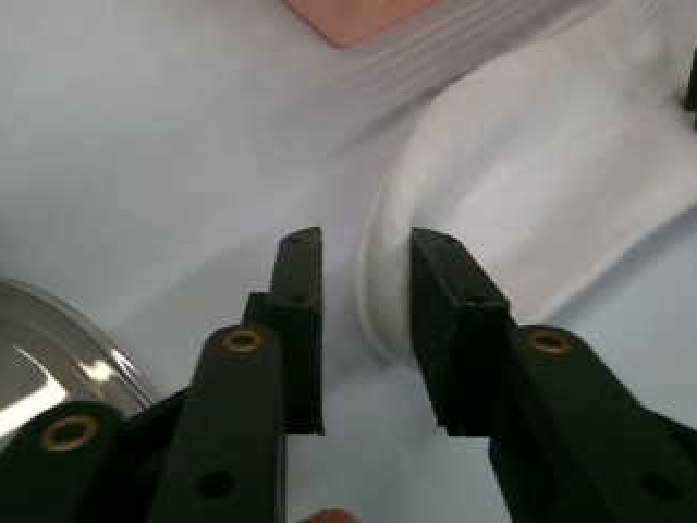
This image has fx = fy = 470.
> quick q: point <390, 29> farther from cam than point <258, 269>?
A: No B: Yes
B
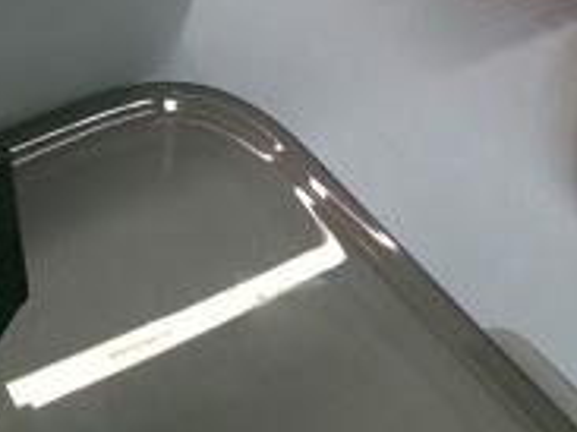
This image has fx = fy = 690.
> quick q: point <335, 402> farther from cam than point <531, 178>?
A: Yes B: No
B
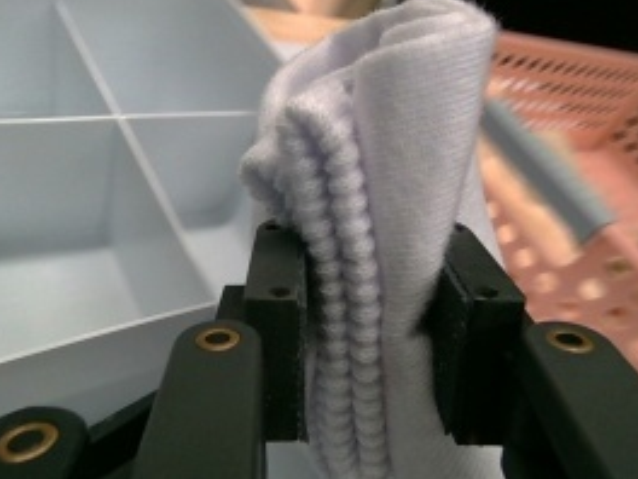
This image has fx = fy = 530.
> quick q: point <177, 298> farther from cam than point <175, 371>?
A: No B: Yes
B
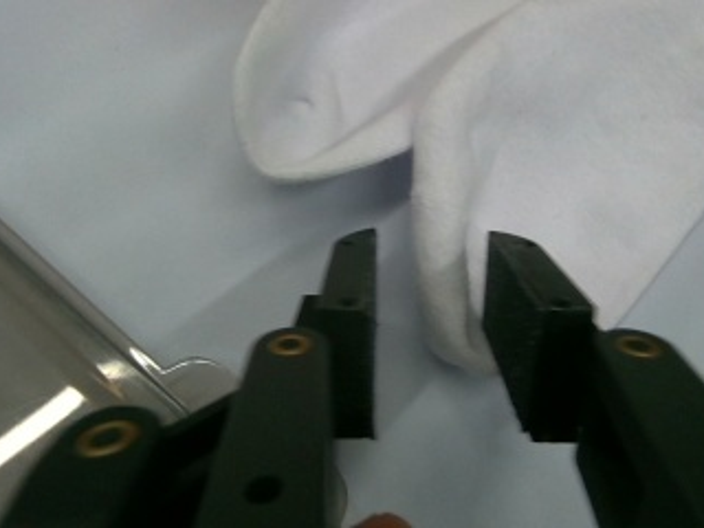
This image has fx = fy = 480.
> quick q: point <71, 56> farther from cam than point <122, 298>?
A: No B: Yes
B
